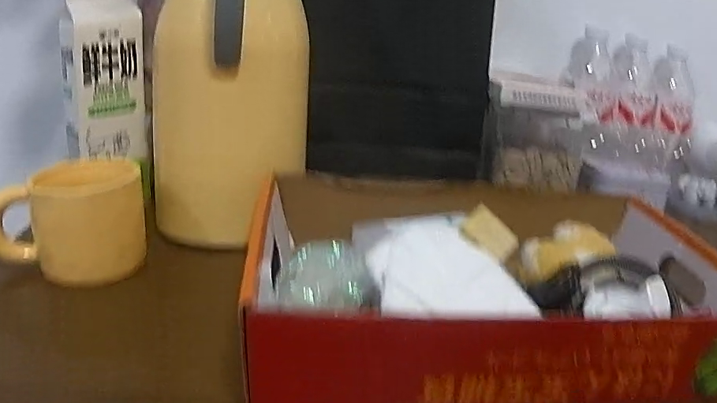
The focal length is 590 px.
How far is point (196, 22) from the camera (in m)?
0.422
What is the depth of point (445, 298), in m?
0.312
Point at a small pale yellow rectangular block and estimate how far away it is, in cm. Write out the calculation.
Pixel: (483, 229)
Endpoints: (467, 215), (512, 252)
Size in pixels = sqrt((512 - 467)**2 + (252 - 215)**2) = 58 px
True size ~ 3.5 cm
Distance from the camera = focal length * true size / size in pixels = 590 * 3.5 / 58 = 35.6 cm
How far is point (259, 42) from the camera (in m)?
0.438
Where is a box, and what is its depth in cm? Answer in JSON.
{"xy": [308, 364], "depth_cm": 28.0}
